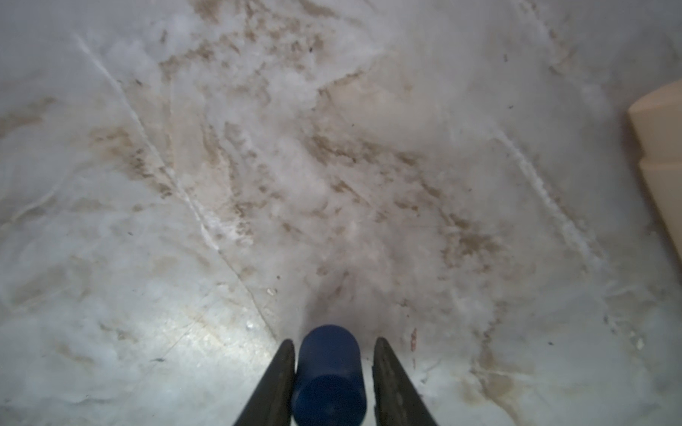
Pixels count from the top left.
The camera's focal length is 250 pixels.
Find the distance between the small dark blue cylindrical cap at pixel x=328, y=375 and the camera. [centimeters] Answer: around 8.0 cm
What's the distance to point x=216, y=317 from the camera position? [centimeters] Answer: around 10.2 cm
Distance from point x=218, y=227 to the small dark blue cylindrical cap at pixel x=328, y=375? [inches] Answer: around 2.5 in
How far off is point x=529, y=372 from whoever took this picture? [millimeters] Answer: around 112 mm
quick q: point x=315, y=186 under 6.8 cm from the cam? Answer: nope
